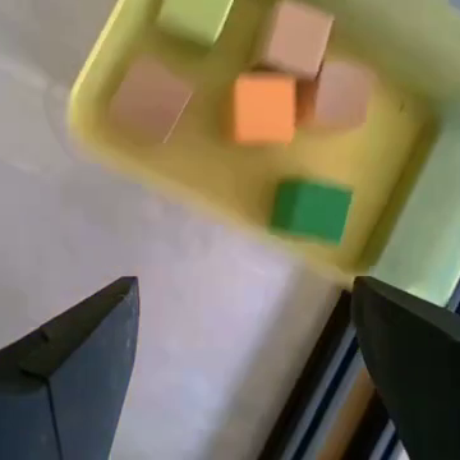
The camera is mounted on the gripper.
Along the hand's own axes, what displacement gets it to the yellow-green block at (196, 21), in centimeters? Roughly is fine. 1 left, 8 up, 11 forward
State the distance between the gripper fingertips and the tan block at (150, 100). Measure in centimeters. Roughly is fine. 12
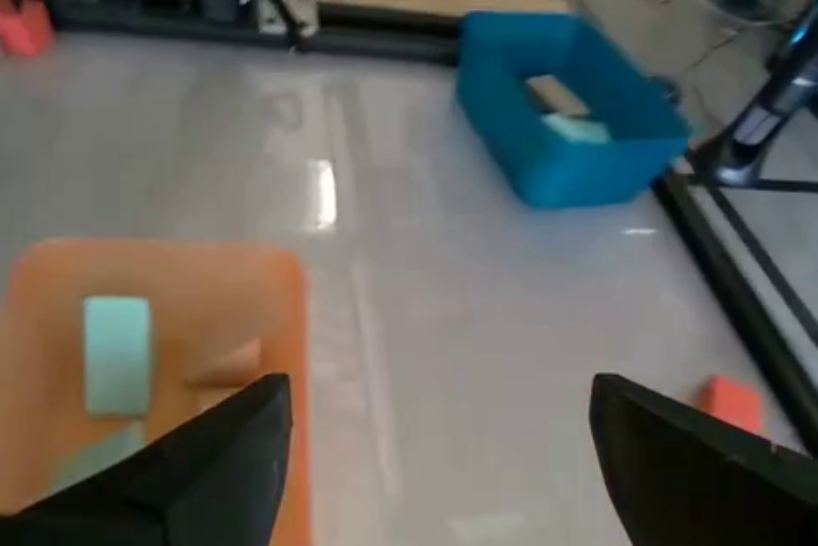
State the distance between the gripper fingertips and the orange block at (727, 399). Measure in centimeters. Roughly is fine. 30
